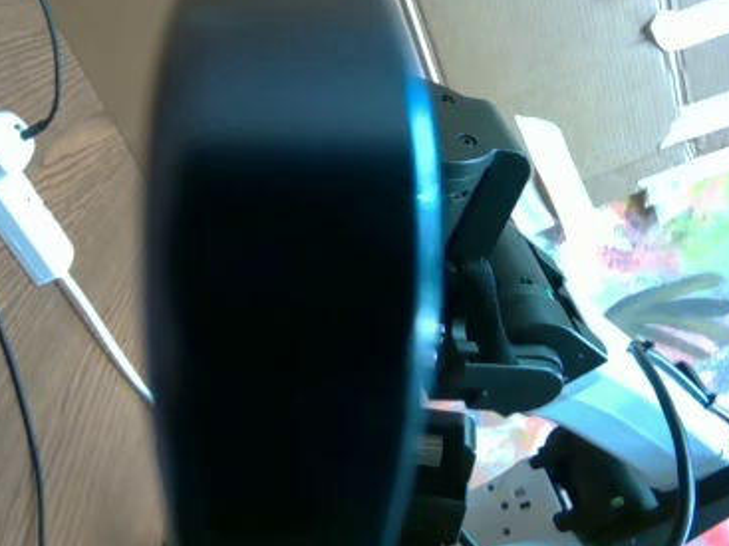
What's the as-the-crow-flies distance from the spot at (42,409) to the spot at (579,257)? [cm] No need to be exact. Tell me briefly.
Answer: Close to 86 cm.
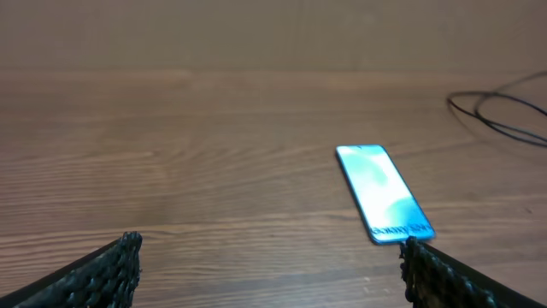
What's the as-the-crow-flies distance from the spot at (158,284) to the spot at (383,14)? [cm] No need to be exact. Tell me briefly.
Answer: Close to 59 cm.
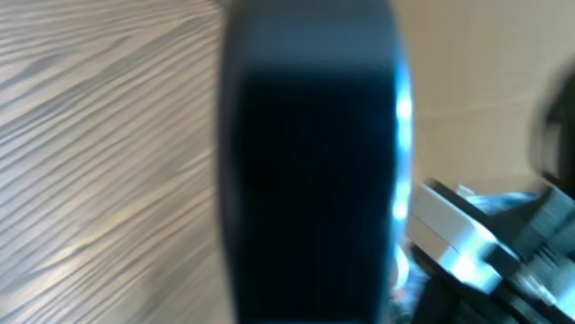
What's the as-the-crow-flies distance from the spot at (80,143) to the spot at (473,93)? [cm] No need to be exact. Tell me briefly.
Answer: Close to 81 cm.
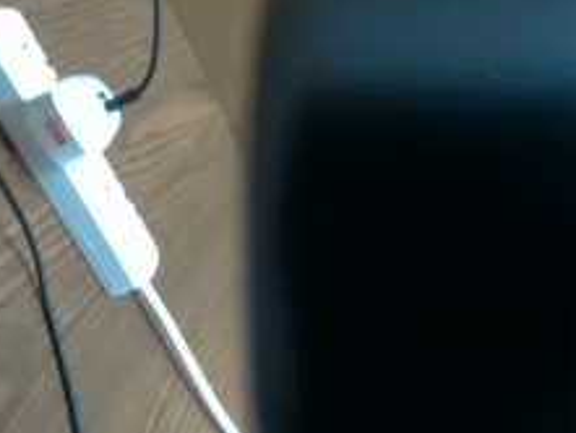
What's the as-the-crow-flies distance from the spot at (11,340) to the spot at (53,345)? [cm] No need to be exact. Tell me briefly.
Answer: Close to 4 cm.
